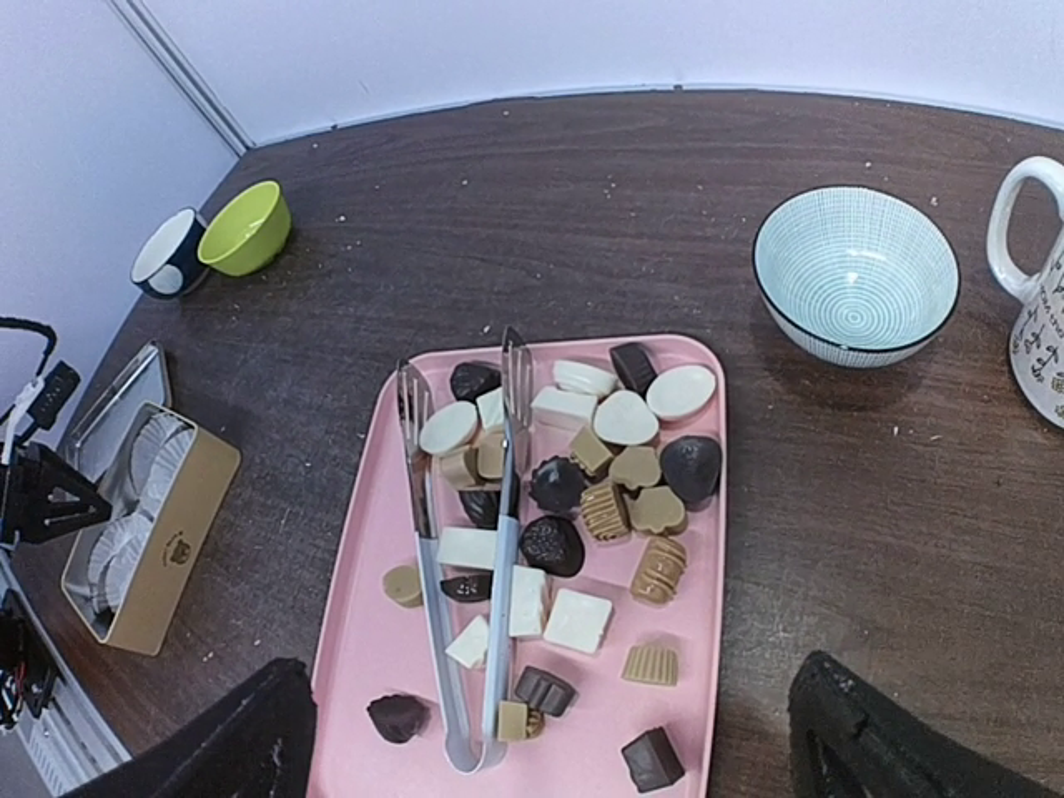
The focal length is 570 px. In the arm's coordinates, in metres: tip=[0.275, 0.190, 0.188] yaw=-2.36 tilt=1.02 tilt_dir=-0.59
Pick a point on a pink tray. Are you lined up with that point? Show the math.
Pink tray: pixel (374, 640)
Going straight down, the gripper lands at: (667, 704)
Error right in the picture: about -0.162 m
Error up in the picture: about 0.038 m
Picture right, in the arm's axes = (cos(yaw), sin(yaw)) = (cos(-2.36), sin(-2.36)) = (-0.710, -0.704)
Picture up, in the arm's axes = (-sin(yaw), cos(yaw)) = (0.704, -0.710)
Move = error right * picture right + error up * picture up = -0.162 * (-0.710, -0.704) + 0.038 * (0.704, -0.710) = (0.142, 0.087) m
Target = tip + move = (0.275, 0.190) + (0.142, 0.087) = (0.417, 0.277) m
Distance to move = sqrt(0.142^2 + 0.087^2) = 0.167 m
Lined up (within 0.02 m)? 0.167 >= 0.02, so no
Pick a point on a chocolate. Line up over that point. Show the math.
Chocolate: pixel (401, 715)
Going straight down, the gripper lands at: (667, 704)
Error right in the picture: about -0.132 m
Error up in the picture: about -0.005 m
Picture right, in the arm's axes = (cos(yaw), sin(yaw)) = (cos(-2.36), sin(-2.36)) = (-0.710, -0.704)
Picture up, in the arm's axes = (-sin(yaw), cos(yaw)) = (0.704, -0.710)
Move = error right * picture right + error up * picture up = -0.132 * (-0.710, -0.704) + (-0.005) * (0.704, -0.710) = (0.090, 0.096) m
Target = tip + move = (0.275, 0.190) + (0.090, 0.096) = (0.365, 0.286) m
Distance to move = sqrt(0.090^2 + 0.096^2) = 0.132 m
Lined up before moving (within 0.02 m)? 0.132 >= 0.02, so no
